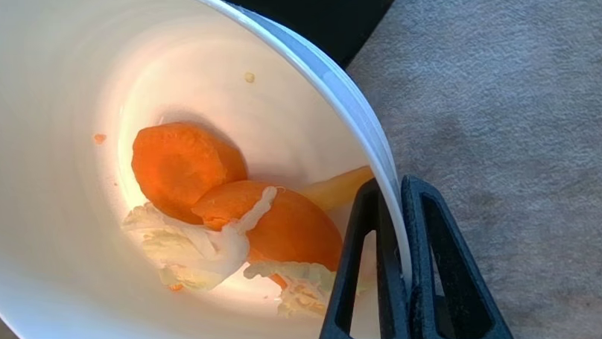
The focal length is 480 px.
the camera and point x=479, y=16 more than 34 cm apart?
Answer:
yep
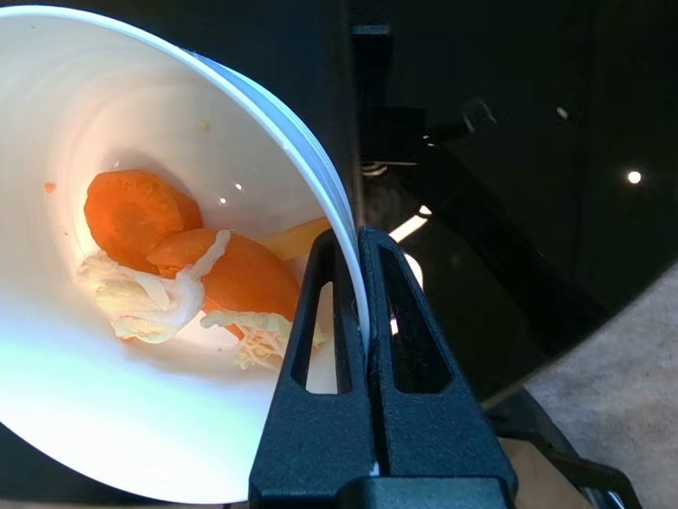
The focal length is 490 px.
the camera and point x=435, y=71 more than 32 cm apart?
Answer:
nope
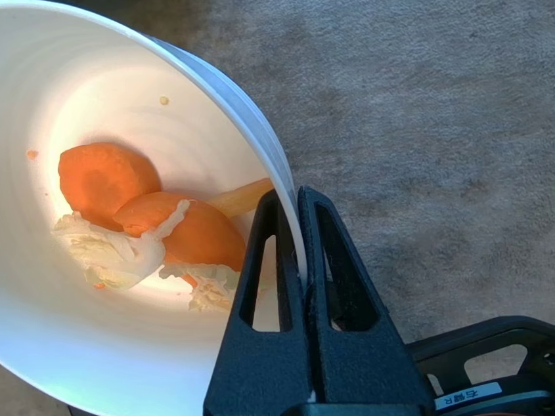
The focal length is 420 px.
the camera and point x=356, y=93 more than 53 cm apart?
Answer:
yep
